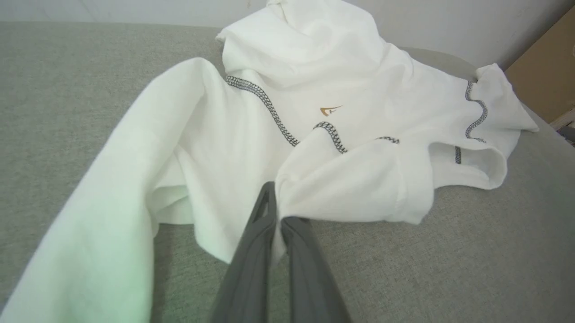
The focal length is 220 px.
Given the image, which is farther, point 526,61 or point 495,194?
point 526,61

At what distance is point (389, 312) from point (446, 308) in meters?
0.044

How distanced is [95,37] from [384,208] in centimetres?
29.7

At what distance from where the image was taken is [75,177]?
0.408ft

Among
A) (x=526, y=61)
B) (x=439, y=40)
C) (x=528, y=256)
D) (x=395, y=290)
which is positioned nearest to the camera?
(x=395, y=290)

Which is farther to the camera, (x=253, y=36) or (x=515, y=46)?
(x=515, y=46)

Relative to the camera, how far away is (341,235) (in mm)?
144

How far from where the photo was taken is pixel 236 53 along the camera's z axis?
0.187 meters

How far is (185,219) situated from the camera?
12.1 cm

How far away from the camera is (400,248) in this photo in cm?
15.0

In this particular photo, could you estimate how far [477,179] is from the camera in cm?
20.0

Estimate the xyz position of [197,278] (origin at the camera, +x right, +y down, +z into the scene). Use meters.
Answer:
(-0.044, 0.062, 0.111)

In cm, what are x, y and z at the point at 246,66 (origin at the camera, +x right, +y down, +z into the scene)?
(-3.3, -7.6, 18.4)

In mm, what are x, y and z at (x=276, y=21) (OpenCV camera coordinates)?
(-10, -137, 219)

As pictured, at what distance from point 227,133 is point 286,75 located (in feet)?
0.284

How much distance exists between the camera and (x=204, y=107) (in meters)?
0.138

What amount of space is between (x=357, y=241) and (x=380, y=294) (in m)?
0.032

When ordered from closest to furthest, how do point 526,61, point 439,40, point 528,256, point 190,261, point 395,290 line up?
point 190,261, point 395,290, point 528,256, point 439,40, point 526,61

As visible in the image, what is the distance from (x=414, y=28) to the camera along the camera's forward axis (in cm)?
55.8

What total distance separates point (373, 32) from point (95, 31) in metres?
0.290

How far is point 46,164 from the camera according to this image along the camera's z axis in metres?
0.125

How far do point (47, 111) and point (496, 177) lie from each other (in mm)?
374
